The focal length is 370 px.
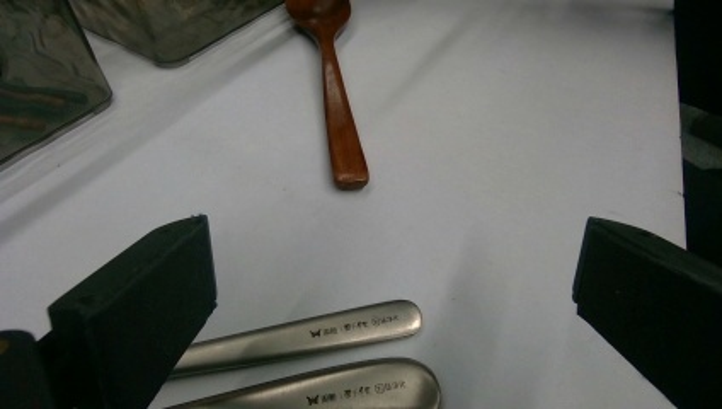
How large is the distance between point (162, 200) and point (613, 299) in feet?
0.496

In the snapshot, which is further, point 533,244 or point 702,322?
point 533,244

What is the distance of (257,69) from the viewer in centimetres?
20.8

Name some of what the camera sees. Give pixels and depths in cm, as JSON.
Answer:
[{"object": "brown wooden spoon", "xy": [338, 106], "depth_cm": 18.4}]

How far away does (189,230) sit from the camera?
71 millimetres

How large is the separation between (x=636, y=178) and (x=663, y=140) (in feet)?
0.149

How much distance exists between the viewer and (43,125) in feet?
0.505

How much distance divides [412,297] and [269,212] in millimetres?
66

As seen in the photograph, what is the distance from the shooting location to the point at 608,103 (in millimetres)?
228

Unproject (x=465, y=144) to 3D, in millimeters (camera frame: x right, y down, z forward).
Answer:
(54, -31, 189)

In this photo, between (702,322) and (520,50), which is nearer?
(702,322)

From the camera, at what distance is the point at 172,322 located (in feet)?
0.215

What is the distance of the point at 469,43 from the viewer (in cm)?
25.5

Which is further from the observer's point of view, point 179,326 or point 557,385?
point 557,385

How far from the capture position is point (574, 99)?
8.89 inches

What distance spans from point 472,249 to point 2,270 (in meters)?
0.168

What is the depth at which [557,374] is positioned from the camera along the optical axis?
12.3cm

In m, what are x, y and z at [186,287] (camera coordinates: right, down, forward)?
(-0.033, 0.016, 0.070)
